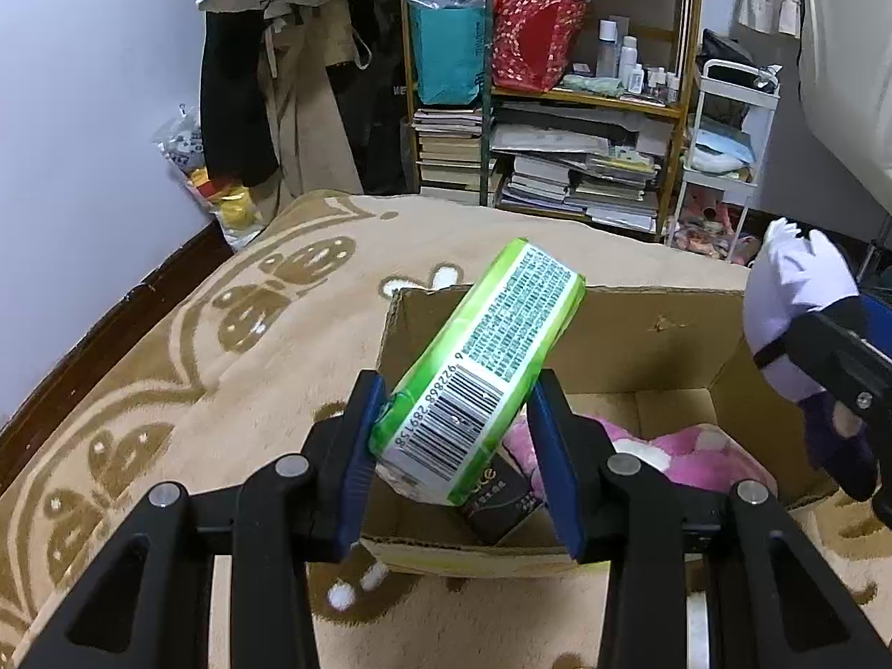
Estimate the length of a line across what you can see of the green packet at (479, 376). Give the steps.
True span ≈ 2.7 cm
Edge pixels: (428, 347), (523, 401)
Span in pixels = √((523 - 428)² + (401 - 347)²) = 109 px
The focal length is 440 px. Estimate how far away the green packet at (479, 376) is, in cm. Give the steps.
Distance from the camera = focal length × true span / span in pixels = 440 × 2.7 / 109 = 10.9 cm
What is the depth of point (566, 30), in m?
0.877
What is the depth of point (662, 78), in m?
0.928
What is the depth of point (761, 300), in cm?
12.7
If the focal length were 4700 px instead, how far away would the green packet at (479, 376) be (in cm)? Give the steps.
Distance from the camera = focal length × true span / span in pixels = 4700 × 2.7 / 109 = 116.4 cm
